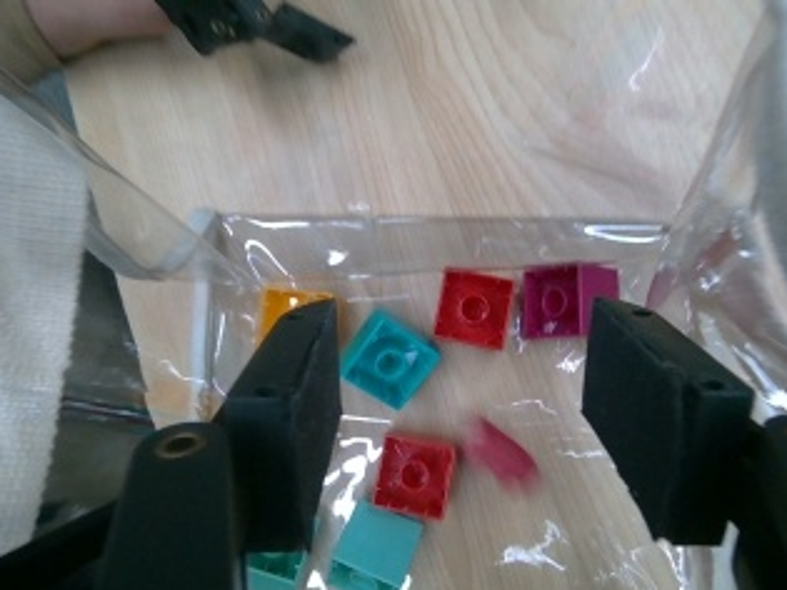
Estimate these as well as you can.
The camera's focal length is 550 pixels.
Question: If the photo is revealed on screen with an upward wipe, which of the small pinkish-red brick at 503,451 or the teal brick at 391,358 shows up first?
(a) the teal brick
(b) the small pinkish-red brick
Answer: b

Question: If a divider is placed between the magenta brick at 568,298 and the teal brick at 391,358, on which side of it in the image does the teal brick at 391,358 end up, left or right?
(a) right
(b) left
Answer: b

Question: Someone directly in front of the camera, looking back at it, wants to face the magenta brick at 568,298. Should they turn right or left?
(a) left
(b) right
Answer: a

